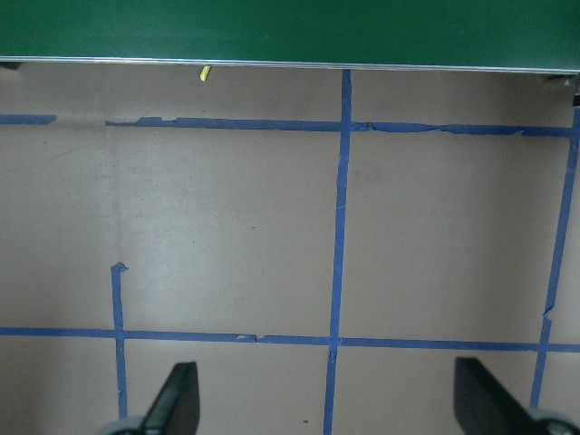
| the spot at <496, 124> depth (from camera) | 437 mm |
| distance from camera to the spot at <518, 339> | 481 mm |
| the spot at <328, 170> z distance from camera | 448 mm |
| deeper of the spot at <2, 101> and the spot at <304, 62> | the spot at <2, 101> |
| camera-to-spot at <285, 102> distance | 435 mm |
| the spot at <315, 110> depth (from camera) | 436 mm |
